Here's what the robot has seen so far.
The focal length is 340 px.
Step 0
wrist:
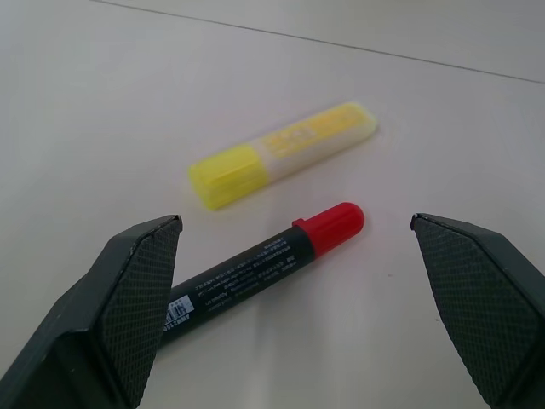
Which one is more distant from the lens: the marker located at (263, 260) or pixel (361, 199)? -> pixel (361, 199)
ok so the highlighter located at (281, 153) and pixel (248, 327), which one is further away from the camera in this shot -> the highlighter located at (281, 153)
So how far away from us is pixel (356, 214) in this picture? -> 15.1 cm
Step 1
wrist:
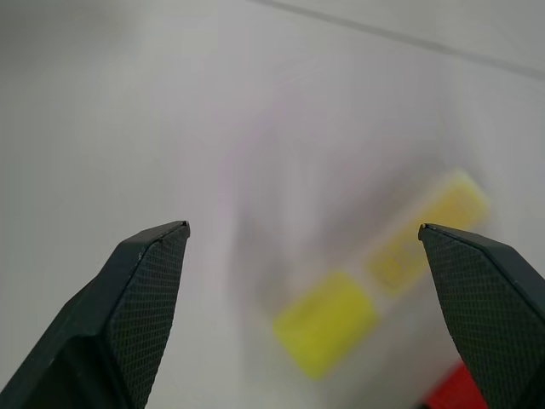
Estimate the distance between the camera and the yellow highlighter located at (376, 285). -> 13.8 cm
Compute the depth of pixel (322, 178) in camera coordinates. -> 15.6 cm
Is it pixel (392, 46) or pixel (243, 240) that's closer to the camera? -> pixel (243, 240)
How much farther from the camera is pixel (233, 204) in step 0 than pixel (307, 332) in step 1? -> 4.2 cm
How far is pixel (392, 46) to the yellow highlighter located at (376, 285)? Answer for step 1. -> 13.6 cm
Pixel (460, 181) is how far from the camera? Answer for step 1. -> 15.6 cm
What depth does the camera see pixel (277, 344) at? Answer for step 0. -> 13.4 cm
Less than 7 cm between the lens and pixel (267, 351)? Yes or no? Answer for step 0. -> no
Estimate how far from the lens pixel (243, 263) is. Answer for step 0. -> 13.3 cm
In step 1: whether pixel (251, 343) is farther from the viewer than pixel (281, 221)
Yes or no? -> no
